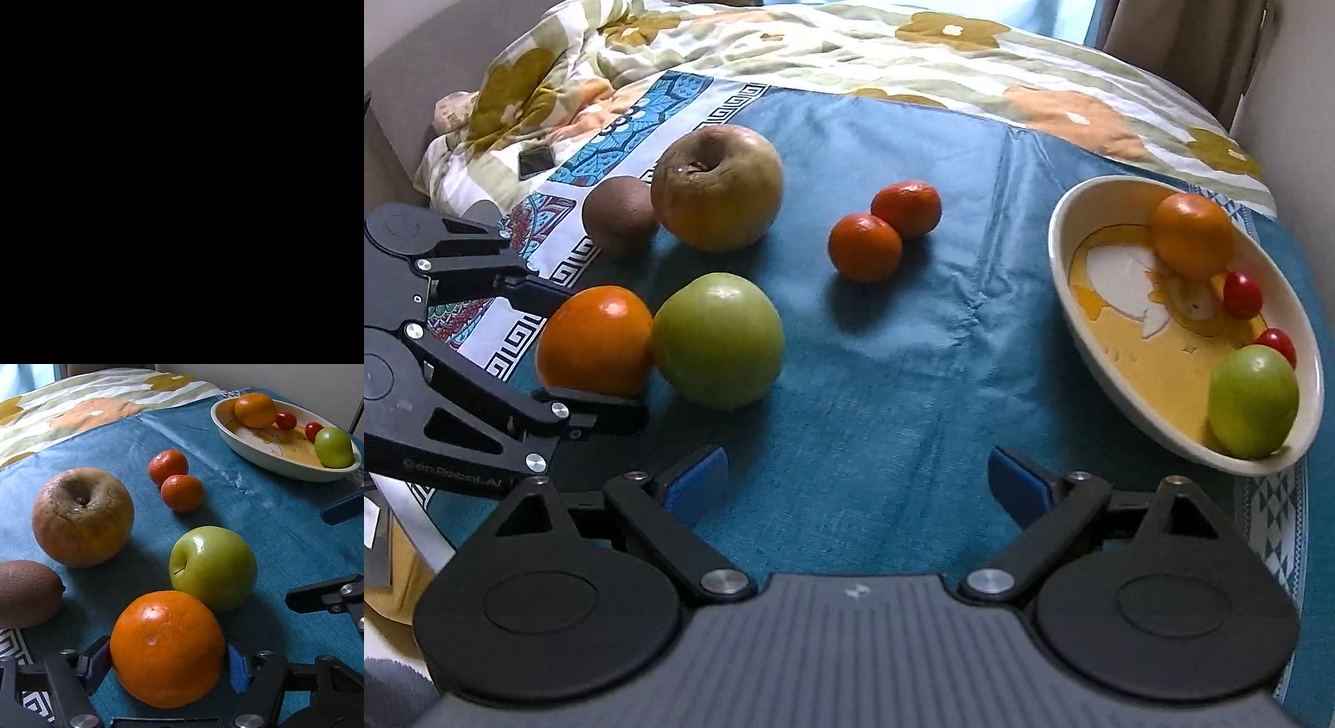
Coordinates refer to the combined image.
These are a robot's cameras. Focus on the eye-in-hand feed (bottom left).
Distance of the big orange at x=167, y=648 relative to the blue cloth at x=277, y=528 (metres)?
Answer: 0.168
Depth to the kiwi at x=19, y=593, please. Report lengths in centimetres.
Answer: 15.9
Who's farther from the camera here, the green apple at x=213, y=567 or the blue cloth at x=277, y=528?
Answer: blue cloth
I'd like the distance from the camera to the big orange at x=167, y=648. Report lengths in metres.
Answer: 0.118
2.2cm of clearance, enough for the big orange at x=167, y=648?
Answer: No.
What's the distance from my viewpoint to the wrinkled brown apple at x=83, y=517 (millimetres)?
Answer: 163
